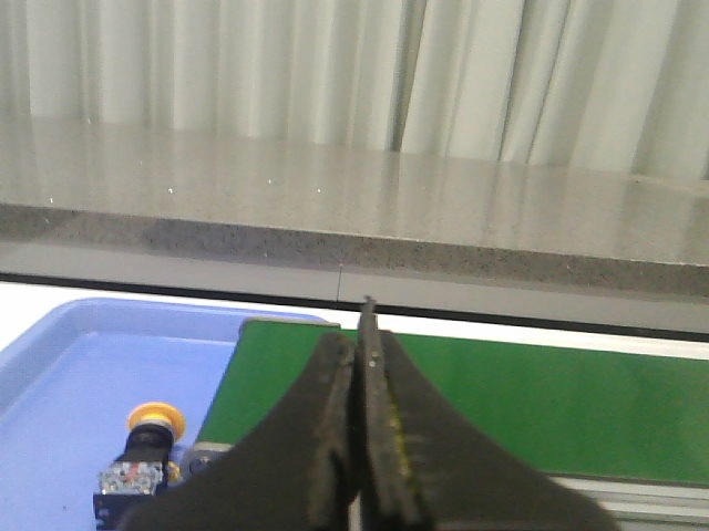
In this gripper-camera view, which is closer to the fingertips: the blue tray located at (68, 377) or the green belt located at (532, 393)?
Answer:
green belt
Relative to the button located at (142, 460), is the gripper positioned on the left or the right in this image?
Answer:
right
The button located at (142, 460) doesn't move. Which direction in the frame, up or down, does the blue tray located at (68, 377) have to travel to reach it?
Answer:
down
